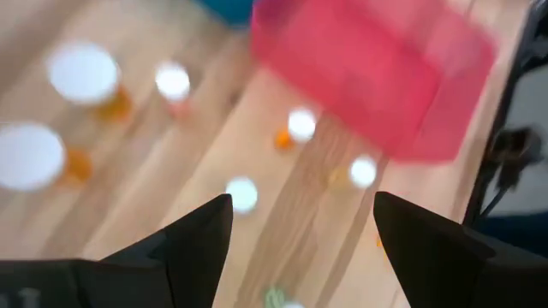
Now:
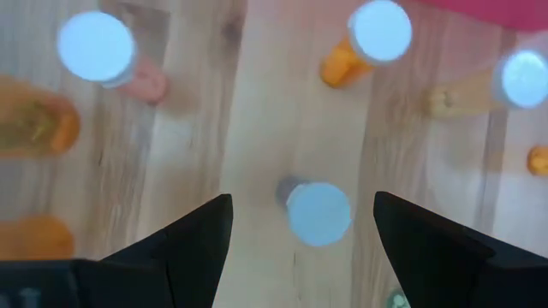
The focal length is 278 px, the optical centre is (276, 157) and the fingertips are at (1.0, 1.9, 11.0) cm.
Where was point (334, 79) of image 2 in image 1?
[278, 145]
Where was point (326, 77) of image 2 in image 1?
[275, 143]
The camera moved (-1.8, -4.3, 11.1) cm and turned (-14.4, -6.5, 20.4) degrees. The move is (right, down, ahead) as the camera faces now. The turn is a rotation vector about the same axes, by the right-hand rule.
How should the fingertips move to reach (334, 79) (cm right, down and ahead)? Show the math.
In image 1: (278, 145)
Lens distortion: small
Without the rotation = (278, 145) rotated by (14.4, 6.5, -20.4) degrees = (293, 68)
Disparity in x = 293 - 334 = -41 px
Pixels from centre = 293 - 276 = 17 px
Depth = (focal length * move right - pixels from centre * move ahead) / disparity = (278 * (-1.8) - 17 * 11.1) / (-41) = (-500.4 - 188.7) / (-41) = -689.1 / (-41) = 16.8 cm
Right of the camera = (x - centre x) * depth / focal length = (334 - 276) * 16.8 / 278 = 3.5 cm
Down from the camera = (y - centre y) * depth / focal length = (79 - 157) * 16.8 / 278 = -4.7 cm
Offset = (right, down, depth) - fingertips = (3.5, -4.7, 16.8) - (1.0, 1.9, 11.0) = (2.5, -6.6, 5.8) cm
Between the fingers? no
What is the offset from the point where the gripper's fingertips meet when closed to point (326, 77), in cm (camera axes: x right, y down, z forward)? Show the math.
In image 1: (275, 143)
Lens distortion: small
Without the rotation = (275, 143) rotated by (14.4, 6.5, -20.4) degrees = (289, 67)
Disparity in x = 289 - 326 = -37 px
Pixels from centre = 289 - 276 = 13 px
Depth = (focal length * move right - pixels from centre * move ahead) / disparity = (278 * (-1.8) - 13 * 11.1) / (-37) = (-500.4 - 144.3) / (-37) = -644.7 / (-37) = 17.4 cm
Right of the camera = (x - centre x) * depth / focal length = (326 - 276) * 17.4 / 278 = 3.1 cm
Down from the camera = (y - centre y) * depth / focal length = (77 - 157) * 17.4 / 278 = -5.0 cm
Offset = (right, down, depth) - fingertips = (3.1, -5.0, 17.4) - (1.0, 1.9, 11.0) = (2.1, -6.9, 6.4) cm
Between the fingers? no
